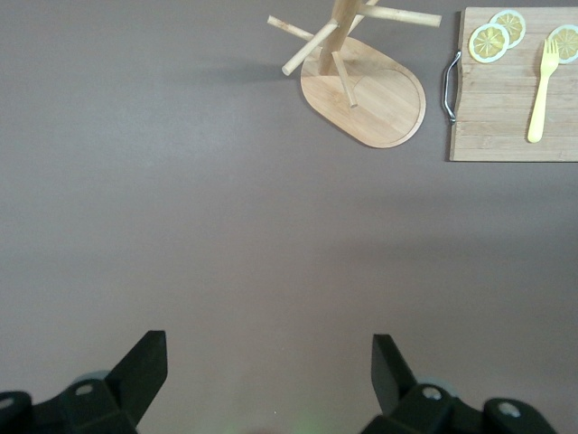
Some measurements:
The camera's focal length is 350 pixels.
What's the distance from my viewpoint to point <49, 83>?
roughly 57.9 centimetres
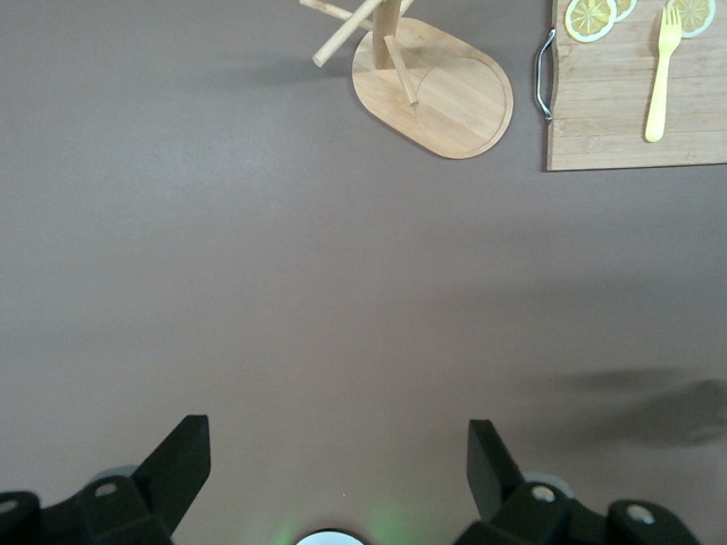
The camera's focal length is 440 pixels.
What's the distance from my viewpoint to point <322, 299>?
roughly 63.1 centimetres
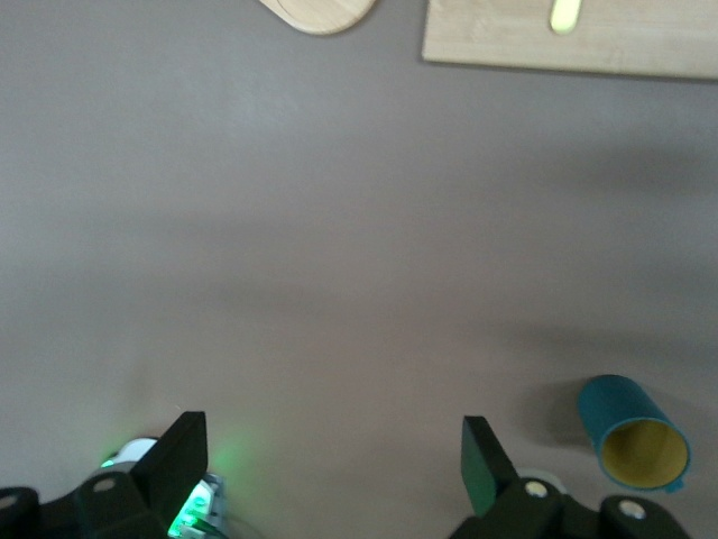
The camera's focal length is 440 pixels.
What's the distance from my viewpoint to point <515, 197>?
roughly 47.8 centimetres
